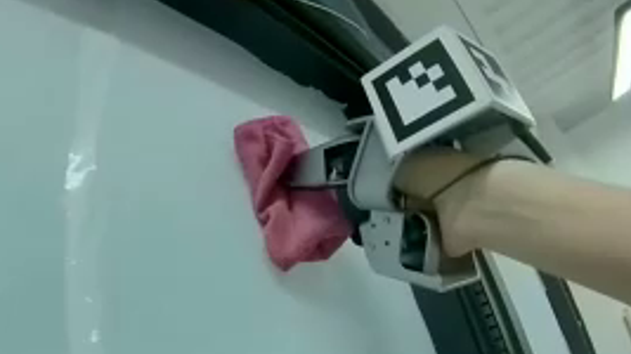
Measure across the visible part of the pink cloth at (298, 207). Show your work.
True size: about 13.8 cm
Opposite edges: (270, 117), (315, 261)
Apparent size = sqrt((315 - 270)^2 + (261 - 117)^2) = 151 px
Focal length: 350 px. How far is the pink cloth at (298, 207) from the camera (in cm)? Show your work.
Depth = focal length * true size / apparent size = 350 * 13.8 / 151 = 32.0 cm
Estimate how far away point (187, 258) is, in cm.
22.9
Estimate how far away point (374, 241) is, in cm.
23.8
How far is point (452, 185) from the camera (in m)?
0.208
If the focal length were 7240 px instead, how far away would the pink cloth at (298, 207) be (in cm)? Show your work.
Depth = focal length * true size / apparent size = 7240 * 13.8 / 151 = 661.7 cm
